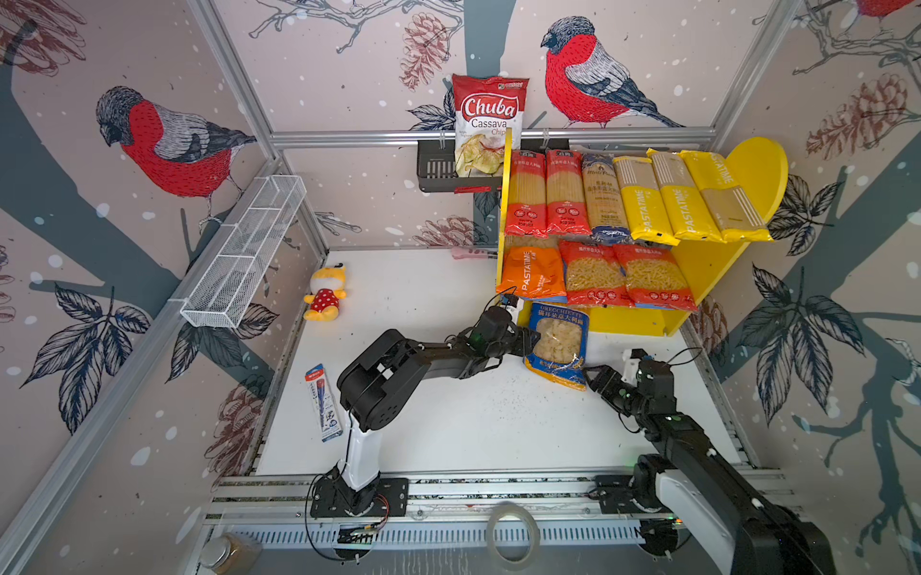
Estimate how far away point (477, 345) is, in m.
0.745
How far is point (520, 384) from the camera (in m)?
0.916
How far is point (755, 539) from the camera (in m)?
0.410
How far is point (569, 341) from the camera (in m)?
0.940
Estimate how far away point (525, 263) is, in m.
0.940
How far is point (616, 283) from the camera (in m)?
0.898
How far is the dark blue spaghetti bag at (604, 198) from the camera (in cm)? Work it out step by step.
Actual size ≈ 8.6 cm
Edge pixels: (585, 201), (623, 194)
Size in the image = √((623 − 585)² + (201 − 194)²) = 39 px
Focal length ≈ 350 px
Distance = focal length × actual size / size in the image = 350 × 8.6 / 39 = 77.2 cm
